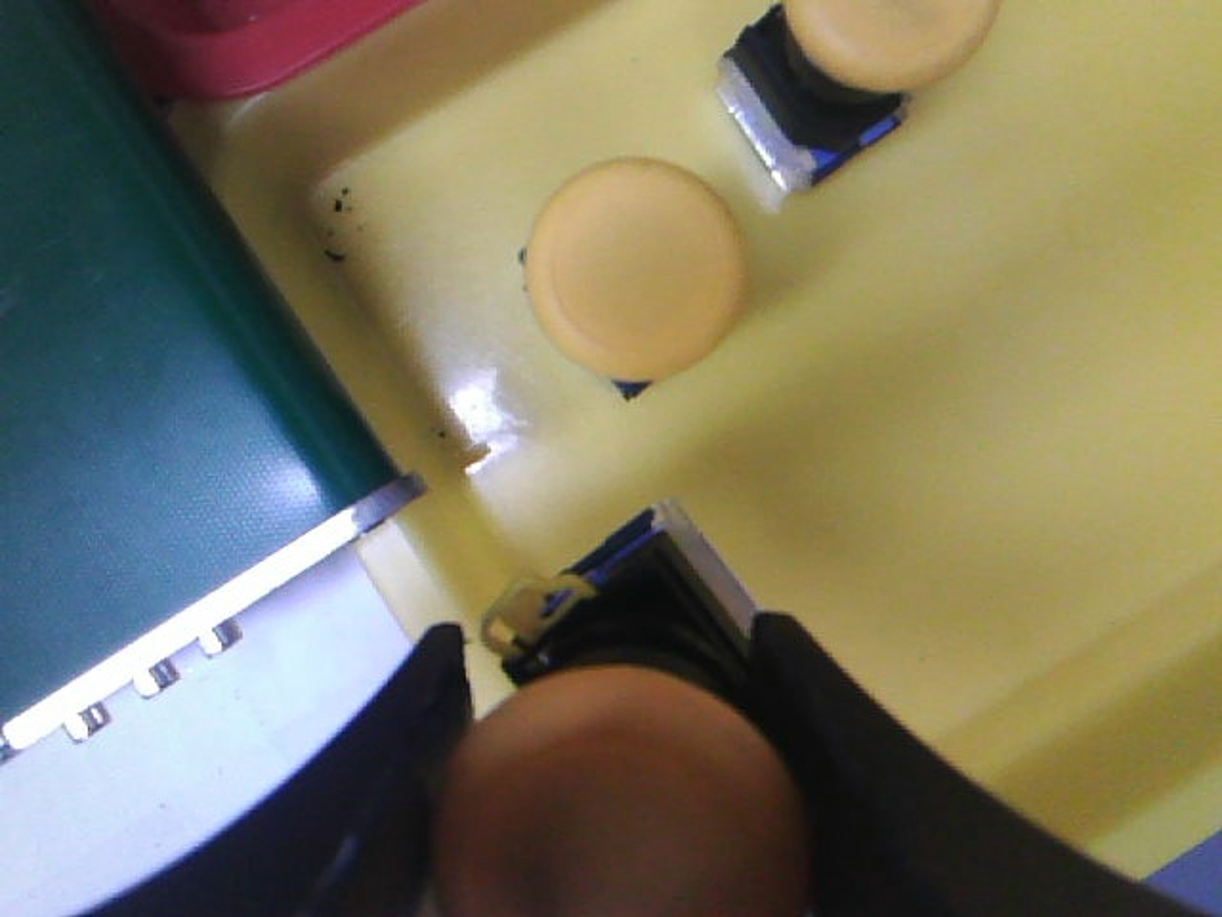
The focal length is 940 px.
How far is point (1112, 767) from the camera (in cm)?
23.2
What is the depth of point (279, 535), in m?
0.170
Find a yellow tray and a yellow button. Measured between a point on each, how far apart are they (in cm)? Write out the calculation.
Yellow tray: pixel (948, 444), depth: about 24.2 cm
Yellow button: pixel (634, 253), depth: about 16.4 cm
Offset across the image: about 9.0 cm
Depth offset = 24.2 - 16.4 = 7.8 cm
Straight-line distance = sqrt(offset across the image^2 + depth offset^2) = sqrt(9.0^2 + 7.8^2) = 11.9 cm
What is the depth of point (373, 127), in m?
0.229
